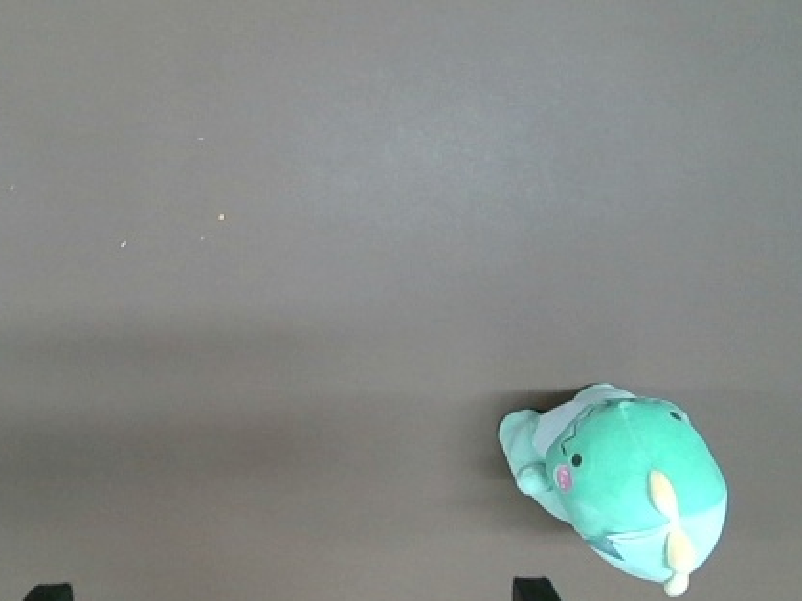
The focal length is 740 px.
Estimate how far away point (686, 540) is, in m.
0.432
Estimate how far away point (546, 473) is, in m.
0.516
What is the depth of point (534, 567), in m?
0.630
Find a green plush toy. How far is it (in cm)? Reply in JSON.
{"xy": [617, 464], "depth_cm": 43.9}
